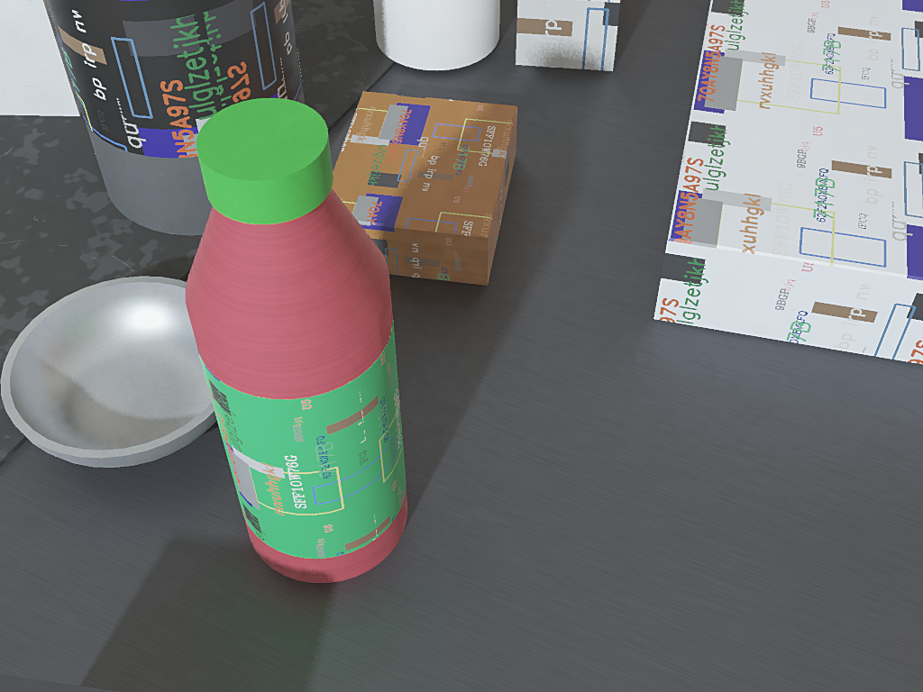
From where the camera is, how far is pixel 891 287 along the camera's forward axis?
393mm

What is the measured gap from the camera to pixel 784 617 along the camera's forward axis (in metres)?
0.35

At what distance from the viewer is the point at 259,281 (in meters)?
0.27

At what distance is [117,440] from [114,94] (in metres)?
0.13

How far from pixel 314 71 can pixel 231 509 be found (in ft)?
0.79

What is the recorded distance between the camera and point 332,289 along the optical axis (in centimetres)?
27.6

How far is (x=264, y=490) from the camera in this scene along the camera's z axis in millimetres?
325

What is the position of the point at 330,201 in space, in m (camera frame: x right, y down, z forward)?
(-0.031, -0.035, 0.274)

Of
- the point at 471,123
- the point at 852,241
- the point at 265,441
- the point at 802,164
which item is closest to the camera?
the point at 265,441

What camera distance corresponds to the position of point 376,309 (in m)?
0.29

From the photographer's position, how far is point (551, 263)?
453 millimetres

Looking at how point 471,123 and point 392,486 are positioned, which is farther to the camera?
point 471,123

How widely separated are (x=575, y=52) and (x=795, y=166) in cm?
14.5

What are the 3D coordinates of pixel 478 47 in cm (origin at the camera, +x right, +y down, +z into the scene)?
(0.8, -14.0, 53.5)

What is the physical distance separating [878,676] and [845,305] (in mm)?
131

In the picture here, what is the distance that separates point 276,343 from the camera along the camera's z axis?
277mm

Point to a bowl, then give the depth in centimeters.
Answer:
(110, 375), 40.9 centimeters
